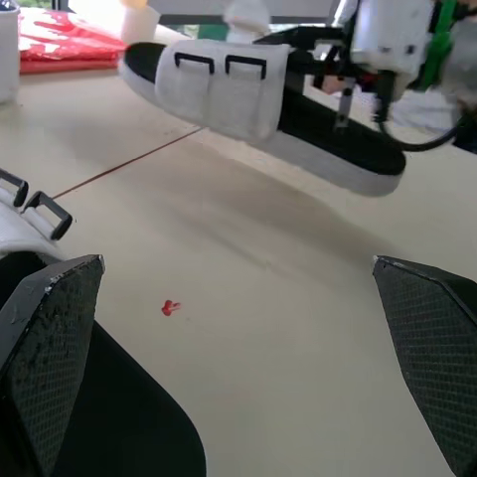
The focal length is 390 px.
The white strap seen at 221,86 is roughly 2.5 inches across.
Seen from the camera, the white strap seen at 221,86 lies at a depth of 11.6 inches.
